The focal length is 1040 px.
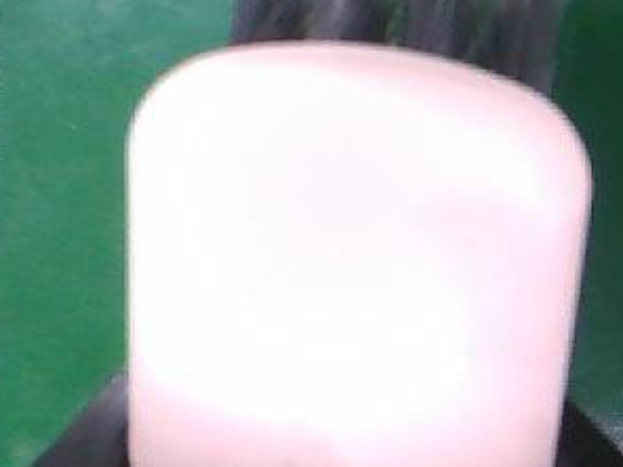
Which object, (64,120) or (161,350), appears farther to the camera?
(64,120)

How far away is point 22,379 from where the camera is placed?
22.9 cm

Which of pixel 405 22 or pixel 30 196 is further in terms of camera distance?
pixel 30 196

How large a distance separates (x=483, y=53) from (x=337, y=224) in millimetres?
87

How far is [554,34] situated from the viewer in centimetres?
17.9

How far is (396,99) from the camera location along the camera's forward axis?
8.9 cm

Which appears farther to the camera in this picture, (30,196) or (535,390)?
(30,196)

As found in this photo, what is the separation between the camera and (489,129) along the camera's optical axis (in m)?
0.09

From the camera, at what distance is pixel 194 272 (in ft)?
0.30

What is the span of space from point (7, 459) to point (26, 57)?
0.310 ft

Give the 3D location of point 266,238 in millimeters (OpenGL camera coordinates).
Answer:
(-4, 0, -89)

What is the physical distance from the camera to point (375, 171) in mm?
88

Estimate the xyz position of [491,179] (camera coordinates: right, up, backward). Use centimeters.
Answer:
(1.5, 0.5, -8.9)

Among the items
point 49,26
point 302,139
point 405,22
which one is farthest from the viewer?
point 49,26

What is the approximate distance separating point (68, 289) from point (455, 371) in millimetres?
142

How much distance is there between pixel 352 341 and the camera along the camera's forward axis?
9.0 cm

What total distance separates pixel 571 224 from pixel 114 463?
0.160 ft

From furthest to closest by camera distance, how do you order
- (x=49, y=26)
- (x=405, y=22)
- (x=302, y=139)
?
(x=49, y=26) → (x=405, y=22) → (x=302, y=139)

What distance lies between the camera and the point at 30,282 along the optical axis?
219 mm

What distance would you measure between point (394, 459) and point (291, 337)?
14mm

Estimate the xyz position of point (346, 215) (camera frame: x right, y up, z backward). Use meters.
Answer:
(0.003, 0.002, -0.088)

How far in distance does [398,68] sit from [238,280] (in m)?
0.02

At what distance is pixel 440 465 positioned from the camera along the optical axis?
93 millimetres
